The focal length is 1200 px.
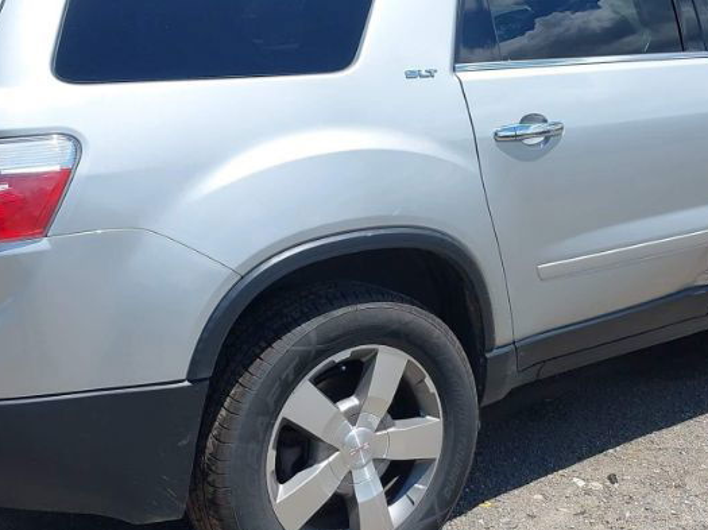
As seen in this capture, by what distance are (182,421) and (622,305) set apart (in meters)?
1.62

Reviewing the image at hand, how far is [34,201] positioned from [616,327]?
2.00 metres

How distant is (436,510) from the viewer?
3457 mm

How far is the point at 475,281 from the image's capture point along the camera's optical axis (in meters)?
3.45

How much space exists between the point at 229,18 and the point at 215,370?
909 millimetres

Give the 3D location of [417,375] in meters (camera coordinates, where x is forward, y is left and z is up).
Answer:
(3.37, -0.18, -0.31)

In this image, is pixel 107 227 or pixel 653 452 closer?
pixel 107 227

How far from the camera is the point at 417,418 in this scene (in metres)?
3.41

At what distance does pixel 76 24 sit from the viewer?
115 inches

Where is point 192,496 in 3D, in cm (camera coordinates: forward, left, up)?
(313, 42, -60)

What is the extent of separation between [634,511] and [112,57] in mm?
2133

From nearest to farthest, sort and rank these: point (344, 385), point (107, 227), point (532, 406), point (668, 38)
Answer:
1. point (107, 227)
2. point (344, 385)
3. point (668, 38)
4. point (532, 406)

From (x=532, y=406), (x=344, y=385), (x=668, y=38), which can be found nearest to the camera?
(x=344, y=385)

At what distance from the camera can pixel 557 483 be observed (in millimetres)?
4029

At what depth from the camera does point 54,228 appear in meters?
2.77

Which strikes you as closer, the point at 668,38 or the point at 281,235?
the point at 281,235

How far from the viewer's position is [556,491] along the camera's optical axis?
13.0 feet

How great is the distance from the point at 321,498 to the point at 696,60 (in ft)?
6.50

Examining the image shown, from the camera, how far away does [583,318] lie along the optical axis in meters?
3.81

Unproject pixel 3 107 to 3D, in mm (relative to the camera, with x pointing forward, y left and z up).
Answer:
(2778, 805, 364)

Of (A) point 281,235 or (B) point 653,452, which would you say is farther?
(B) point 653,452

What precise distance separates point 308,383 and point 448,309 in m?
0.62

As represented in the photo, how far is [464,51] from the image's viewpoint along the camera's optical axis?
11.4ft
